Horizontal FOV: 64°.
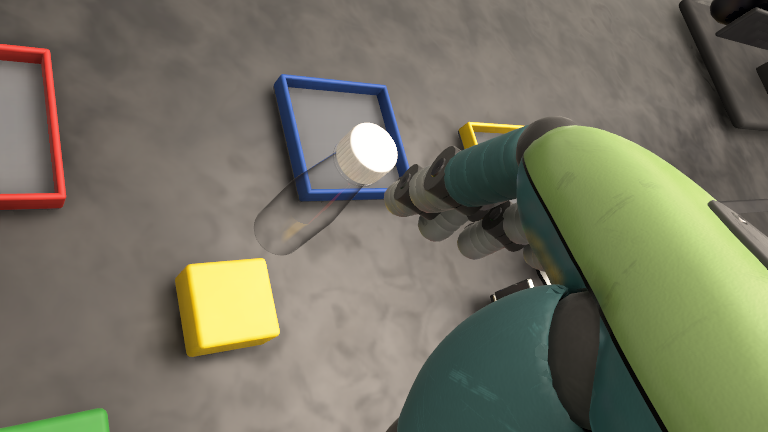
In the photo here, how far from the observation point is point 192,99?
42.7 cm

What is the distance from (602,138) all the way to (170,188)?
32.5 cm

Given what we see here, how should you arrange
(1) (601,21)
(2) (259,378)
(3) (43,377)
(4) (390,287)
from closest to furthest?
1. (3) (43,377)
2. (2) (259,378)
3. (4) (390,287)
4. (1) (601,21)

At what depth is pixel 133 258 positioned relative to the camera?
1.194 ft

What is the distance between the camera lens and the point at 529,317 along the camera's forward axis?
0.322ft

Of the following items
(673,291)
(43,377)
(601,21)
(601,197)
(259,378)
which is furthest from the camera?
(601,21)

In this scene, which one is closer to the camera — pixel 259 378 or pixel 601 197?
pixel 601 197

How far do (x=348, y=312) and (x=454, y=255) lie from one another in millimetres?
118

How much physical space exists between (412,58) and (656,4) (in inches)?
21.79

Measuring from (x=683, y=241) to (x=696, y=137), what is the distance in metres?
0.838

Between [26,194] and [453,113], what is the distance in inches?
14.39

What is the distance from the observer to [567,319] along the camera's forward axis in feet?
0.315

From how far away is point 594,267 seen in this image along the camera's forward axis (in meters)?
0.098

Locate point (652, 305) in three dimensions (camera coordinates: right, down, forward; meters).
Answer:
(0.037, 0.012, 0.085)

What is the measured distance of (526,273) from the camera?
545 mm

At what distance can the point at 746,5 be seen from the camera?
1.805 feet

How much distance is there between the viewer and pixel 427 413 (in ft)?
0.356

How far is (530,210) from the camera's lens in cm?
12.0

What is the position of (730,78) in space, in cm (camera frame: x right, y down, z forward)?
(51.1, -20.3, 90.1)

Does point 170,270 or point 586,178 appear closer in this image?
point 586,178

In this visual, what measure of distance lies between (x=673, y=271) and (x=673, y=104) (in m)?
0.838

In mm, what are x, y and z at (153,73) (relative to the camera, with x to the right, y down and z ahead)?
(-158, -97, 418)

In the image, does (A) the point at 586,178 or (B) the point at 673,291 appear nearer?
(B) the point at 673,291
